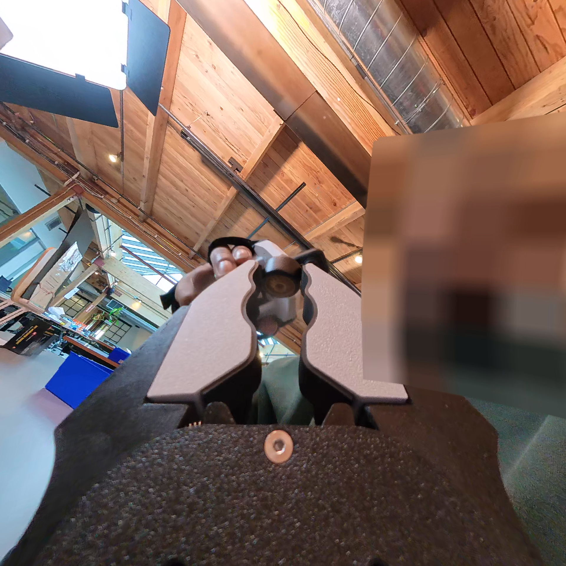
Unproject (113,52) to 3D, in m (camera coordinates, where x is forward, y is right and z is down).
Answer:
(0.433, -0.309, -0.420)

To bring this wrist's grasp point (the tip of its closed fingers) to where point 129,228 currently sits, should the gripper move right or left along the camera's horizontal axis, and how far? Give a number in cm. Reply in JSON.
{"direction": "left", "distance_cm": 322.3}

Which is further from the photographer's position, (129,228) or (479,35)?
(129,228)

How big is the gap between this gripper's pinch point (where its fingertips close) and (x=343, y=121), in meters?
2.106

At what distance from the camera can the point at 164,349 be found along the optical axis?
75mm

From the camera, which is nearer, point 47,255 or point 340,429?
point 340,429

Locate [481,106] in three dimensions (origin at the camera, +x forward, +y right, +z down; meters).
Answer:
(1.833, 1.535, -1.362)

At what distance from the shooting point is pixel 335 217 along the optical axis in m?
3.027

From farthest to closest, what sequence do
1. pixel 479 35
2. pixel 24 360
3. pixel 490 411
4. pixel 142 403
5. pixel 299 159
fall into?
pixel 299 159 > pixel 479 35 > pixel 24 360 > pixel 490 411 > pixel 142 403

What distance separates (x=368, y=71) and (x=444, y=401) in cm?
186.8

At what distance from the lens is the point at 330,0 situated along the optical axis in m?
1.196

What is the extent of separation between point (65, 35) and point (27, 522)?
0.660 metres

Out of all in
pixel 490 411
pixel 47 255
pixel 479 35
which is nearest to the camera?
pixel 490 411

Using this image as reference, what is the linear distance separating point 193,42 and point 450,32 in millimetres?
2245

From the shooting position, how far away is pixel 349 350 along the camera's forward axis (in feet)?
0.248

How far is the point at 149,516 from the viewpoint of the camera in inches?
1.57

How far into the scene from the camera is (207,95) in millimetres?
2677

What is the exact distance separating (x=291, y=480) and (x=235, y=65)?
1.849 m

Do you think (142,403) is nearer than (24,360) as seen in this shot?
Yes

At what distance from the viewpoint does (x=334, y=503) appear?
42 mm

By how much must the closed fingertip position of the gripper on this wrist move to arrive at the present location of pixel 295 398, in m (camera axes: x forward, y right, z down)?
(0.193, 0.019, 0.173)

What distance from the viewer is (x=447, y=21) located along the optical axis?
1594mm

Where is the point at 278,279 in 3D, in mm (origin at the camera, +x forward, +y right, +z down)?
(134, -3, -2)

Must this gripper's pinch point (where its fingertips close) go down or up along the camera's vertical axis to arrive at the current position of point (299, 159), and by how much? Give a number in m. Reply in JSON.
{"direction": "up", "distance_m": 1.434}

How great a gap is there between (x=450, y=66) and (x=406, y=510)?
264.2 centimetres

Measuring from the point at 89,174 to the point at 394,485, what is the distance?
6.390 meters

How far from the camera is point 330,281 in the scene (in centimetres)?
10.9
